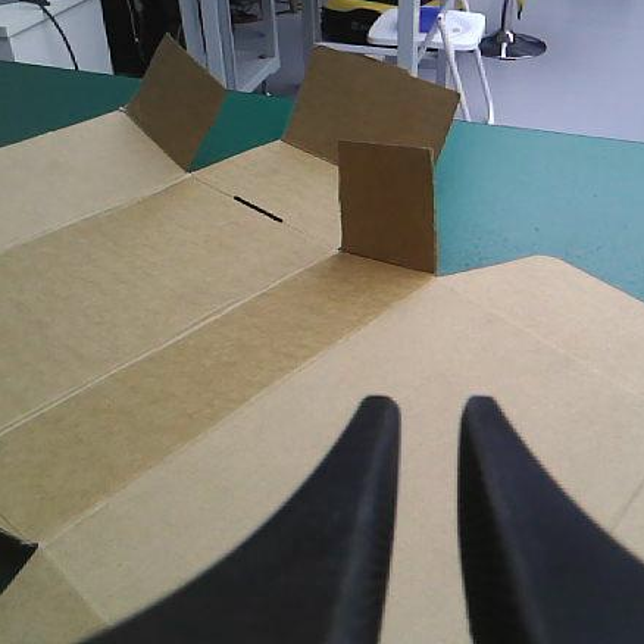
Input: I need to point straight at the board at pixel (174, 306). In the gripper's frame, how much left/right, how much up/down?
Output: left: 0.164 metres; down: 0.127 metres
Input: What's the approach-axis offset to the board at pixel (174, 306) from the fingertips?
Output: 0.334 metres
